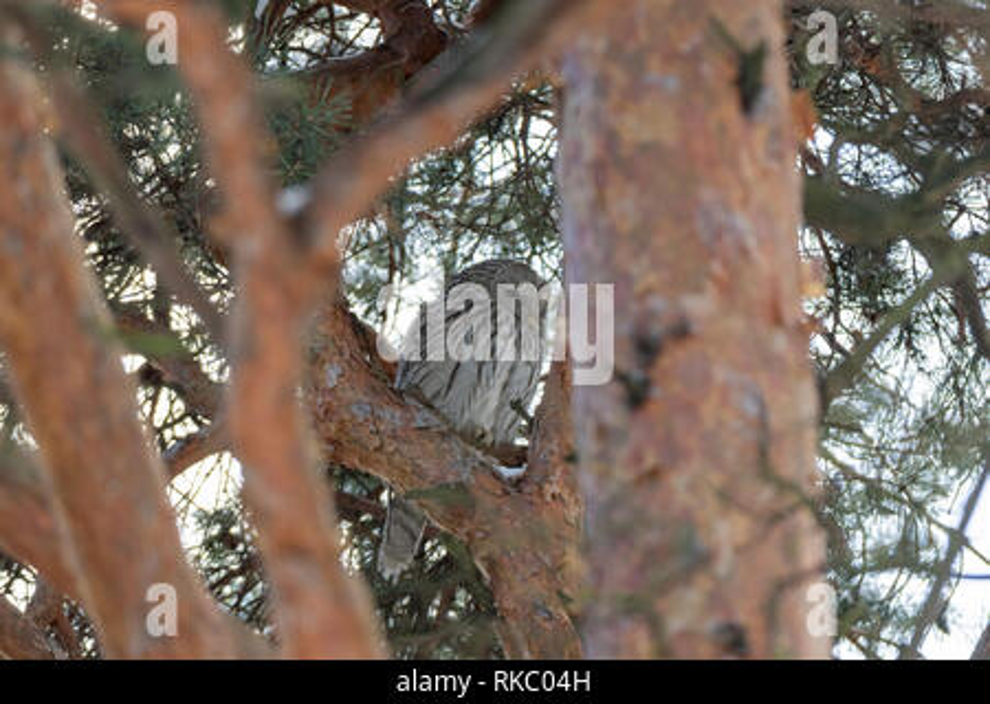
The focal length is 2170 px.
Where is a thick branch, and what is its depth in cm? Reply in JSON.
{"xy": [460, 485], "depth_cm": 348.2}
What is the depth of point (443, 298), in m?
4.20
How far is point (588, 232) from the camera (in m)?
2.40
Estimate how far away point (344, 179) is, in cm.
209.7
